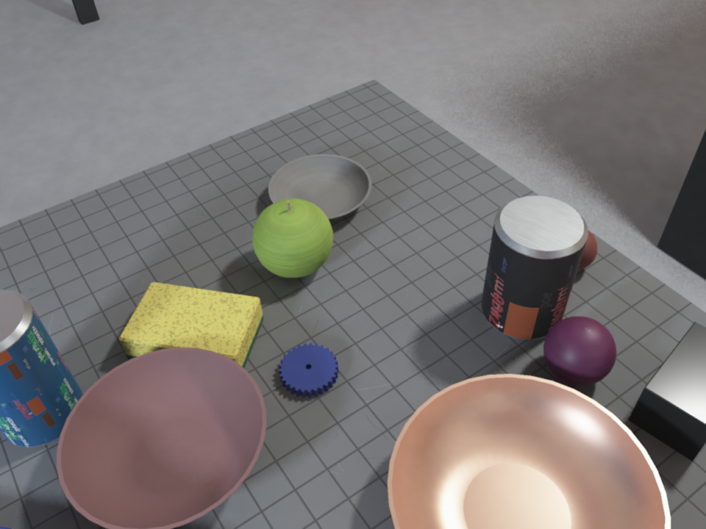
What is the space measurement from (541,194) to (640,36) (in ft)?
3.476

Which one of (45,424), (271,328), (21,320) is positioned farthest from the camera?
(271,328)

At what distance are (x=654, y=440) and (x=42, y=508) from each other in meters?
0.469

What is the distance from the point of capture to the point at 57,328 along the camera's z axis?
615mm

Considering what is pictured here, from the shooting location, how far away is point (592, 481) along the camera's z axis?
0.484 metres

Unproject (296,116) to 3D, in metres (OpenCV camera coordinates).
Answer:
(-0.073, -0.190, 0.848)

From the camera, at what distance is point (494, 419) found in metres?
0.516

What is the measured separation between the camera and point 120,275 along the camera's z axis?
2.165 ft

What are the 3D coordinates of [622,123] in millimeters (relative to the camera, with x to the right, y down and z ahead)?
(859, -451, 2110)

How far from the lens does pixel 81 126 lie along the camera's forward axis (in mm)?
2200

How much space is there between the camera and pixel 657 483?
44.8 cm

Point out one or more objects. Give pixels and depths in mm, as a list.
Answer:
- bowl (161, 439): 526 mm
- gear (309, 370): 561 mm

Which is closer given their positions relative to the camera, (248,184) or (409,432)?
(409,432)

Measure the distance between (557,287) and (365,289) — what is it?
18.4cm

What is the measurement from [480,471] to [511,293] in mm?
146

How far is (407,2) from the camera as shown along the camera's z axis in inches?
108.85

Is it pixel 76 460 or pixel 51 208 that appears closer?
pixel 76 460

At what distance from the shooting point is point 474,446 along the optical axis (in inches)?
20.06
